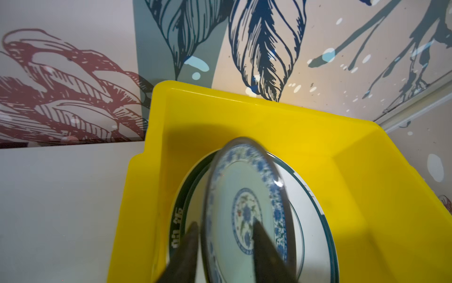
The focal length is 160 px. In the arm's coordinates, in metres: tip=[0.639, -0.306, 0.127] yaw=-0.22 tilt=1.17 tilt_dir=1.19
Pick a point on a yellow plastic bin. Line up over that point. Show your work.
Yellow plastic bin: pixel (317, 137)
Where the gripper would land: (190, 248)
Offset right in the picture: about 0.182 m
Offset up in the picture: about 0.146 m
Picture right, in the arm's axes = (cos(yaw), sin(yaw)) = (cos(-0.22), sin(-0.22)) = (0.976, -0.218)
Picture up, in the arm's axes = (-sin(yaw), cos(yaw)) = (0.218, 0.976)
Move = offset right * picture right + offset up * picture up = 0.182 * (0.976, -0.218) + 0.146 * (0.218, 0.976) = (0.209, 0.103) m
Target = tip + move = (0.639, -0.306) + (0.209, 0.103) = (0.848, -0.203) m
Distance to move = sqrt(0.209^2 + 0.103^2) = 0.233 m
Lined up before moving (within 0.02 m)? 0.233 >= 0.02, so no
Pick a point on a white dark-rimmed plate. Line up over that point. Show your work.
White dark-rimmed plate: pixel (306, 208)
Where the gripper would land: (190, 248)
Offset right in the picture: about 0.143 m
Offset up in the picture: about 0.043 m
Picture right, in the arm's axes = (cos(yaw), sin(yaw)) = (cos(-0.22), sin(-0.22)) = (0.976, -0.218)
Picture up, in the arm's axes = (-sin(yaw), cos(yaw)) = (0.218, 0.976)
Move = offset right * picture right + offset up * picture up = 0.143 * (0.976, -0.218) + 0.043 * (0.218, 0.976) = (0.149, 0.011) m
Target = tip + move = (0.639, -0.306) + (0.149, 0.011) = (0.788, -0.295) m
Distance to move = sqrt(0.149^2 + 0.011^2) = 0.149 m
Lined up before moving (within 0.02 m)? 0.149 >= 0.02, so no
